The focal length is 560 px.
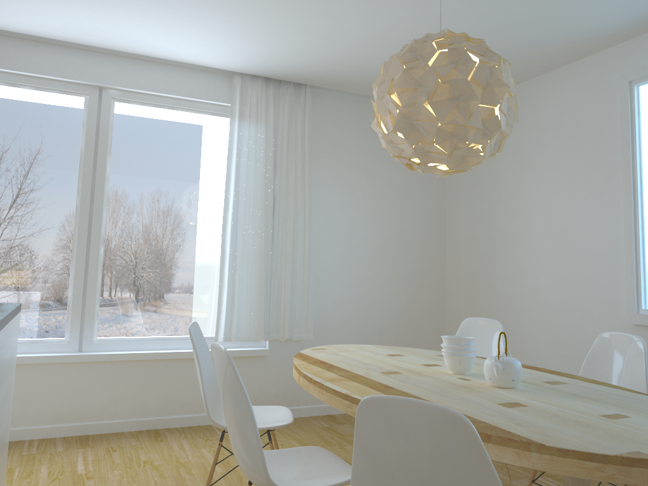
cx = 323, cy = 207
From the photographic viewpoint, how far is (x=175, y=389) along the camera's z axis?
410 centimetres

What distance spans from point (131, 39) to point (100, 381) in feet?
7.80

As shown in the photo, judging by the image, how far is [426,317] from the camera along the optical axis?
16.6 feet

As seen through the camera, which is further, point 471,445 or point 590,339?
point 590,339

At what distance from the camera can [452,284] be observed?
16.7 feet

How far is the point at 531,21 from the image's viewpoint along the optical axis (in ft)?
11.2

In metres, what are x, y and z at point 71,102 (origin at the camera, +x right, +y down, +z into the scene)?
(-1.84, -0.77, 4.08)

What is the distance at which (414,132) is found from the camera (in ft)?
7.51

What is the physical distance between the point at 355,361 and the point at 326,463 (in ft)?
2.36

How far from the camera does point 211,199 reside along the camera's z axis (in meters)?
4.43

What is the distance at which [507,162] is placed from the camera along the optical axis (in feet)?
14.9

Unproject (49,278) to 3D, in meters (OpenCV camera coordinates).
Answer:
(-1.92, 0.50, 3.91)

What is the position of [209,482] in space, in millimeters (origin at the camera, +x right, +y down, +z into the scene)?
(-498, 1191, 2426)

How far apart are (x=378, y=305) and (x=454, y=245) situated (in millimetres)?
908

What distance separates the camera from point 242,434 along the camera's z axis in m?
1.79

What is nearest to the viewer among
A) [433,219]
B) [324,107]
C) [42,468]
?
[42,468]

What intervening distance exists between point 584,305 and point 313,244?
81.7 inches

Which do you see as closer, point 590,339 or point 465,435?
point 465,435

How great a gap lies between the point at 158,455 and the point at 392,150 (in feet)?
7.97

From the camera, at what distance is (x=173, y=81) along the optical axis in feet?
14.1

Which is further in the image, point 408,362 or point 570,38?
point 570,38

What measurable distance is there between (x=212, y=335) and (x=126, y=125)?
1.73 m

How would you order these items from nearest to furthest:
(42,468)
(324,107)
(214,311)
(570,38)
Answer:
(42,468) → (570,38) → (214,311) → (324,107)
